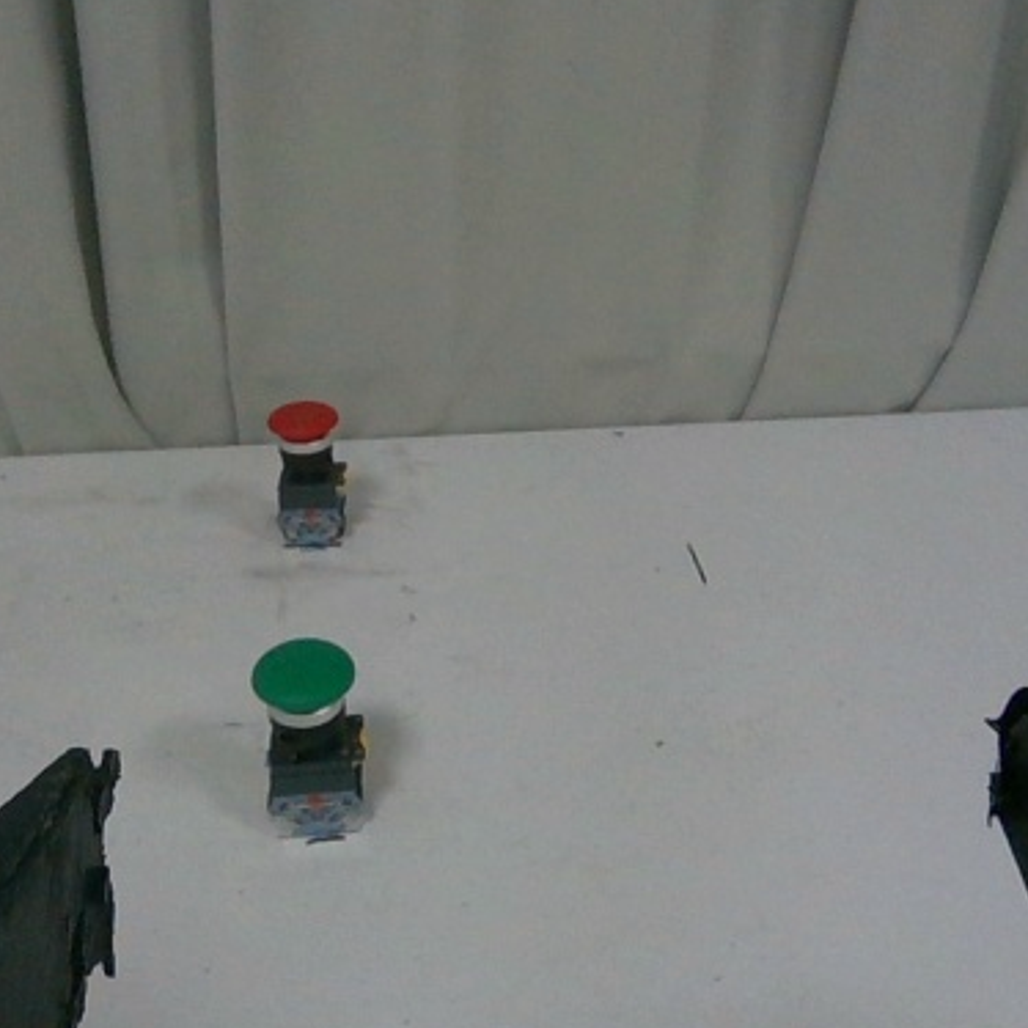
Query: The gripper's maximum opening is 17 mm. Is the green-capped button seen at (303, 674) too wide to go between the fingers?
A. Yes B. No
Result: A.
Query: Image question: is the red-capped button seen at (298, 424) up or down from the green-capped button seen at (303, 674)?
A. up B. down
Result: A.
